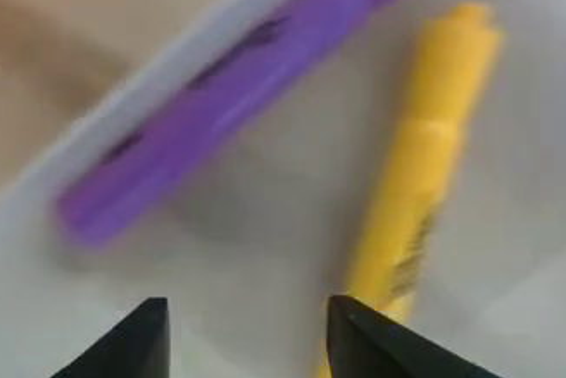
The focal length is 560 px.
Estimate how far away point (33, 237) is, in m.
0.167
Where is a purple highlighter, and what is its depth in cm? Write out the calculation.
Pixel: (245, 80)
Edge pixels: (233, 51), (275, 99)
Apparent size = sqrt((275 - 233)^2 + (99 - 51)^2) = 64 px
Real size: about 1.6 cm
Depth = focal length * real size / apparent size = 560 * 1.6 / 64 = 14.0 cm
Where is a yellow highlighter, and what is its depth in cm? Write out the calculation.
Pixel: (459, 38)
Edge pixels: (391, 146), (453, 167)
Apparent size = sqrt((453 - 391)^2 + (167 - 146)^2) = 65 px
Real size: about 1.7 cm
Depth = focal length * real size / apparent size = 560 * 1.7 / 65 = 14.6 cm
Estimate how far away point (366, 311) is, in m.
0.099
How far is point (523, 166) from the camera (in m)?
0.163
